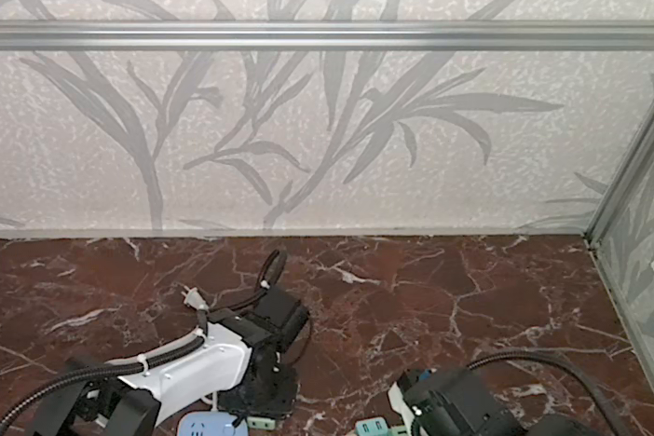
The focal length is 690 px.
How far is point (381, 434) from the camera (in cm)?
90.3
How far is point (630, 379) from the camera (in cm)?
105.6
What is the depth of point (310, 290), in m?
1.167
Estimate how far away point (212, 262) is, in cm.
120.9
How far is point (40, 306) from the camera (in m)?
1.144
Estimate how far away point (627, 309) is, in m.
1.191
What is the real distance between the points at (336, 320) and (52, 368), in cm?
45.8
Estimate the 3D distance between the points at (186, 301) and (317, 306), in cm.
21.7
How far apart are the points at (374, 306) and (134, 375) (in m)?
0.633
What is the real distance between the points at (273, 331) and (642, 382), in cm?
63.3
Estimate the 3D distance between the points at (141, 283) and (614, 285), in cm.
84.4
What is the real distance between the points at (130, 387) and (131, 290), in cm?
59.5
